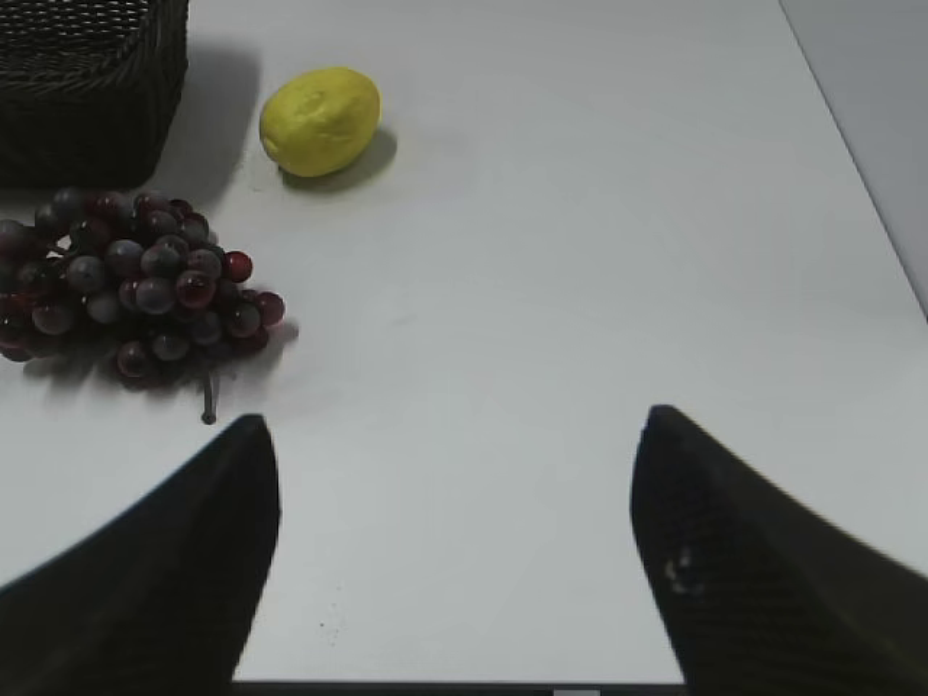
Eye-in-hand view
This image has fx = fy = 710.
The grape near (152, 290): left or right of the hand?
left
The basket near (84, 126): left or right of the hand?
left
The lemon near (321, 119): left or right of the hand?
left
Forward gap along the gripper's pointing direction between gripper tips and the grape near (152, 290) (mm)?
205 millimetres
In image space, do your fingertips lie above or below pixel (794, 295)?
below
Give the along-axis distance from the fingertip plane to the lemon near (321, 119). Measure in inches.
13.6 inches
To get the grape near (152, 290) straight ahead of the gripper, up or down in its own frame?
down
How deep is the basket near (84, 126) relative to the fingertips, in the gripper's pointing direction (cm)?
30.9 centimetres
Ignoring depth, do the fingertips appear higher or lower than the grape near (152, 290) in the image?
lower
